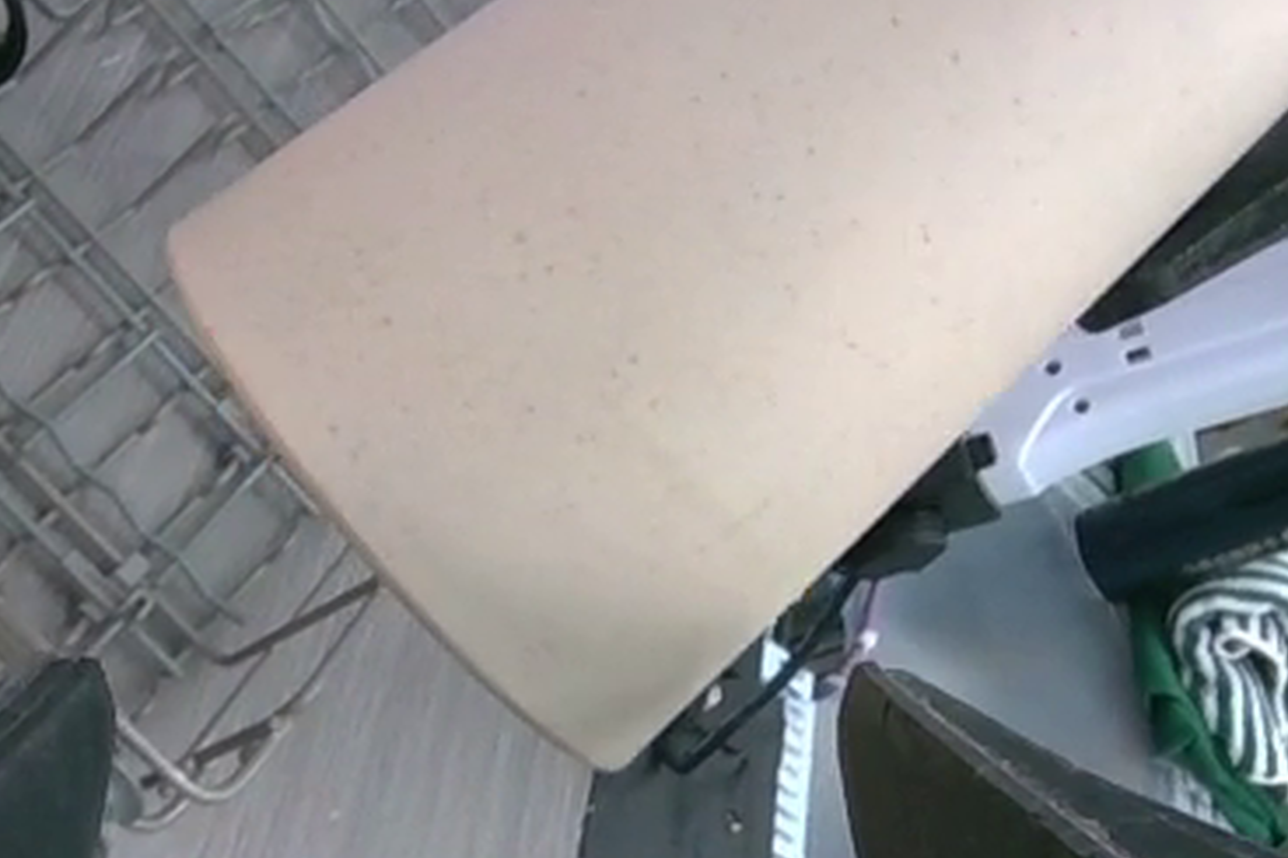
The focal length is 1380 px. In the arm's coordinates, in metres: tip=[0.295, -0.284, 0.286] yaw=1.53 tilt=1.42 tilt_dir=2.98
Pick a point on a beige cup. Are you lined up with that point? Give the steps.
Beige cup: pixel (649, 278)
Going straight down, the gripper lands at: (469, 680)
Gap right in the image ≈ -0.015 m, ignoring height (the point only appears right of the landing spot because of the viewpoint)
Gap up in the image ≈ 0.019 m
Image right, in the arm's axes = (cos(yaw), sin(yaw)) = (cos(1.53), sin(1.53)) = (0.041, 0.999)
Image up, in the arm's axes = (-sin(yaw), cos(yaw)) = (-0.999, 0.041)
Move = gap right * image right + gap up * image up = -0.015 * (0.041, 0.999) + 0.019 * (-0.999, 0.041) = (-0.020, -0.014) m
New position = tip + move = (0.295, -0.284) + (-0.020, -0.014) = (0.275, -0.298) m
Length of the move = sqrt((-0.020)^2 + (-0.014)^2) = 0.024 m
Lined up (within 0.02 m)? 0.024 >= 0.02, so no
